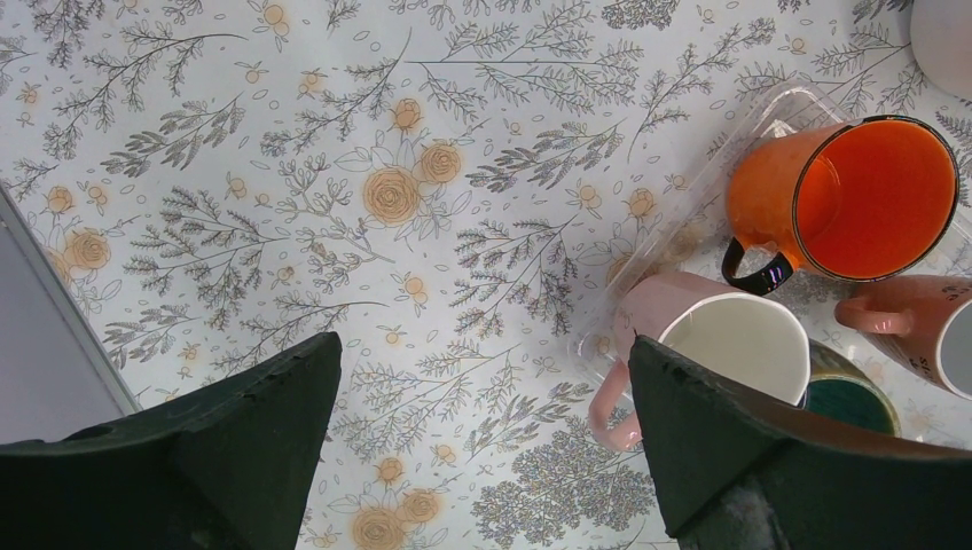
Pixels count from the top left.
After going 30cm forward, am I still short of the orange mug located at (841, 197)? Answer yes or no.
no
The orange mug located at (841, 197) is on the left or the right of the end effector?
With the gripper as reference, the orange mug located at (841, 197) sits to the right.
Determine the left-right offset of the pink mug located at (909, 309) from the fingertips. No need to be exact.
The arm's lateral step to align the jaws with the pink mug located at (909, 309) is 25cm to the right.
